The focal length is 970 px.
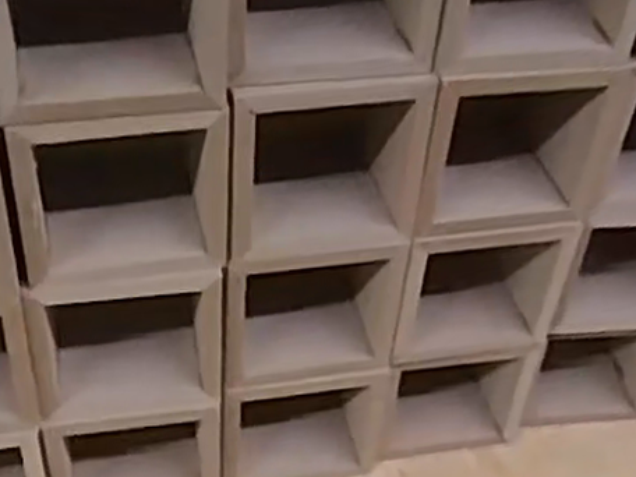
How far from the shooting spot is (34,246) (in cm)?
28.5

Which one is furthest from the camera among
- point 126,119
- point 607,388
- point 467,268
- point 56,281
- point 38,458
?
point 607,388

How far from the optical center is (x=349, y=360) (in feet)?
1.18

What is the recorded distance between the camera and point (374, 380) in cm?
36.1

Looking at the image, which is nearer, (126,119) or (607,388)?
(126,119)

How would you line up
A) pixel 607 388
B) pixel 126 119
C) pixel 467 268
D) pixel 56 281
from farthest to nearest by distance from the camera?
pixel 607 388
pixel 467 268
pixel 56 281
pixel 126 119

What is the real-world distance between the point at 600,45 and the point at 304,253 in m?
0.11

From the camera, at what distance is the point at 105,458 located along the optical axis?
1.226ft

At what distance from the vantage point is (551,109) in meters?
0.34

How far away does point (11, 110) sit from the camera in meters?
0.25

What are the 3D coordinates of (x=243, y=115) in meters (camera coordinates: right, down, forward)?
(-0.021, -0.035, 0.271)

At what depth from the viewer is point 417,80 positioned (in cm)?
28.2

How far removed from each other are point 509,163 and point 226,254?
113 mm

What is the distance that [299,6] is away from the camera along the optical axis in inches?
11.45

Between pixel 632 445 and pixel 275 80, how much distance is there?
241mm

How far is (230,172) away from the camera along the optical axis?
28.4cm

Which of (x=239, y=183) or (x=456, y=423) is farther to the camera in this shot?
(x=456, y=423)

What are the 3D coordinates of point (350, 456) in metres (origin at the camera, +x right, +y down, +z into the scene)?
(0.013, 0.089, 0.399)

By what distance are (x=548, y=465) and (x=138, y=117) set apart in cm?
23.7

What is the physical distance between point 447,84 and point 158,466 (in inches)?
7.45

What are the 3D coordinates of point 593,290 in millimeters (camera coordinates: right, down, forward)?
(115, 22, 413)
